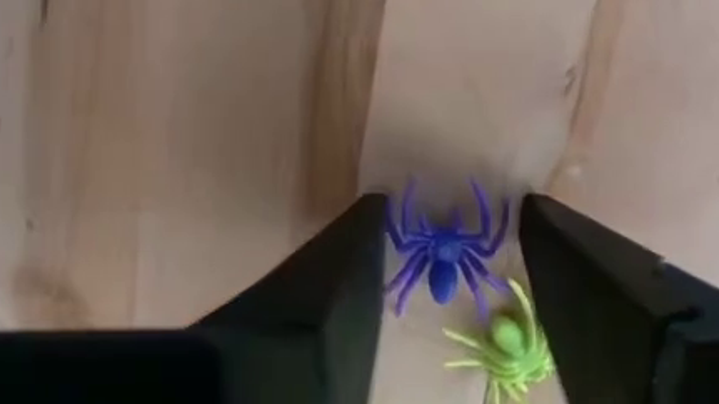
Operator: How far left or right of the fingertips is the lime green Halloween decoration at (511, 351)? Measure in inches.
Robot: right by 0.4in
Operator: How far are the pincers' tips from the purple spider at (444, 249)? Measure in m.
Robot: 0.008m
